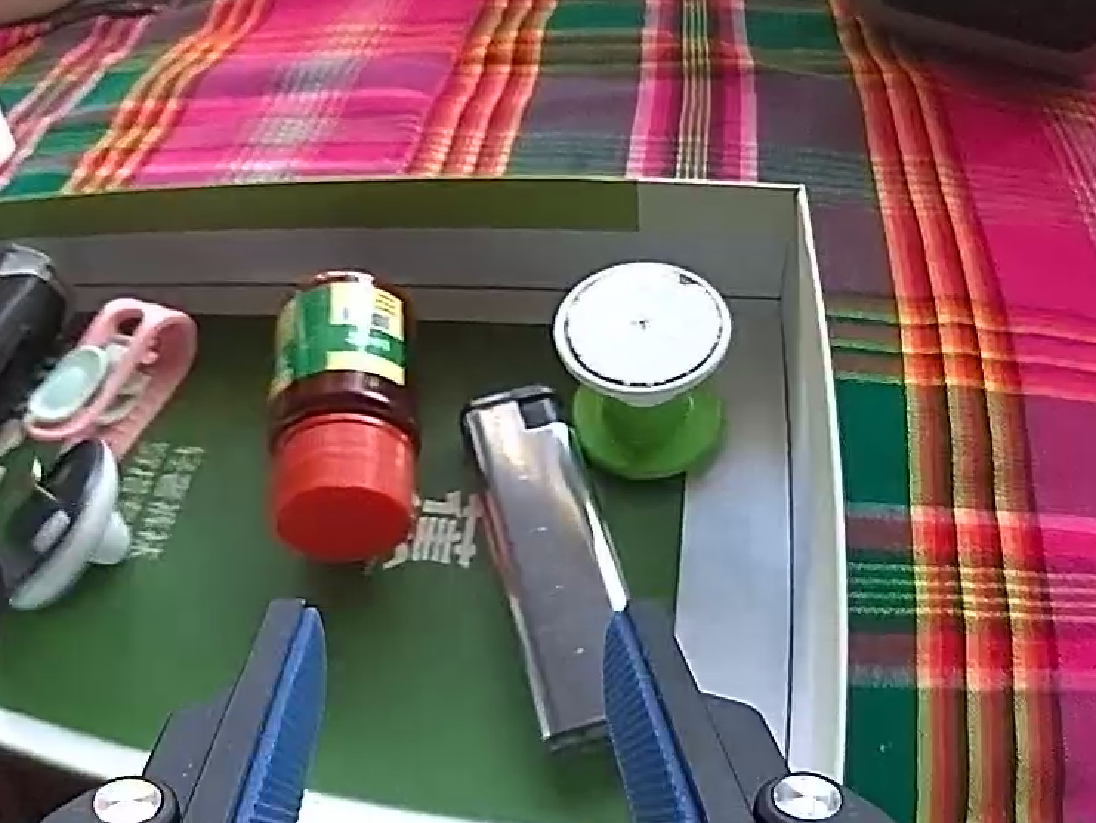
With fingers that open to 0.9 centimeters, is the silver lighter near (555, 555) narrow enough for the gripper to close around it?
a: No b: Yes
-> a
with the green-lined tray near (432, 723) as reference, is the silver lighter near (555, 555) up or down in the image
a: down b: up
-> b
